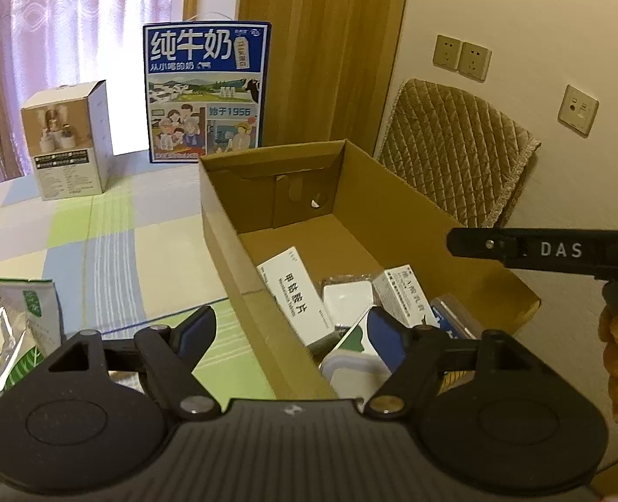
less depth (the spot at pixel (312, 442) vs the spot at pixel (300, 384)) ... the spot at pixel (312, 442)
less depth (the spot at pixel (374, 492) vs the spot at pixel (559, 259)) ... the spot at pixel (374, 492)
less depth (the spot at pixel (255, 383) vs the spot at pixel (315, 205)) ... the spot at pixel (255, 383)
